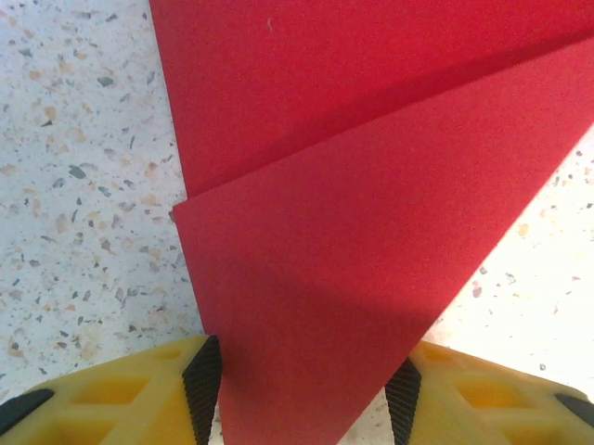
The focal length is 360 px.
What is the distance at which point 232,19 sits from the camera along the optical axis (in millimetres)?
97

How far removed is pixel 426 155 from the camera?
0.258 ft

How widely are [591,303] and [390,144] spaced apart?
74 millimetres

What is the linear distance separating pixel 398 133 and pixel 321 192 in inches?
0.86

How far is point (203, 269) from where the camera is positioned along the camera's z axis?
0.10 m

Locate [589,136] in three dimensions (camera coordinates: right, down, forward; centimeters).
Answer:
(8.1, -2.4, 9.9)

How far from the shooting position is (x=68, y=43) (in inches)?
3.94

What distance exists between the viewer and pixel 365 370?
0.277ft

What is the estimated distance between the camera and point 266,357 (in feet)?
0.30

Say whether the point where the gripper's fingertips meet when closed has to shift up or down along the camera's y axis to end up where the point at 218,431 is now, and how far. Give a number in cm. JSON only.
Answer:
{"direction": "down", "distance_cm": 2.4}

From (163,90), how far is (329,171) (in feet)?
0.17

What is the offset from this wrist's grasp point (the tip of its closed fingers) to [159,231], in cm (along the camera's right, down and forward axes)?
(-3.9, -3.2, 0.6)

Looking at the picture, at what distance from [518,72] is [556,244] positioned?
52 mm

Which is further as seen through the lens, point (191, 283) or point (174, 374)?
point (191, 283)

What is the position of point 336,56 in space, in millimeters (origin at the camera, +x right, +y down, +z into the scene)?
(11, -44, 96)

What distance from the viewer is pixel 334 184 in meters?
0.09

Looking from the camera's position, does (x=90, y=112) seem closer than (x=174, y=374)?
No

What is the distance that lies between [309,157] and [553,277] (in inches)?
2.97

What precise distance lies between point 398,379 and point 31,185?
109mm

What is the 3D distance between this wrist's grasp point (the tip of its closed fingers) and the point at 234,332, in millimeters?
18

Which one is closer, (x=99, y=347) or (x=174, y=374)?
(x=174, y=374)

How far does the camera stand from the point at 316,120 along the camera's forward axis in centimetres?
9.6

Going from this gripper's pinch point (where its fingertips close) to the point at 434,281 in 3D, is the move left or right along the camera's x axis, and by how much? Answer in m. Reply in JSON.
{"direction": "right", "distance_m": 0.029}

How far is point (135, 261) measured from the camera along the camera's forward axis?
99 millimetres

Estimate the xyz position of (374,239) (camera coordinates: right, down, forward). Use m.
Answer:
(0.018, 0.004, 0.082)
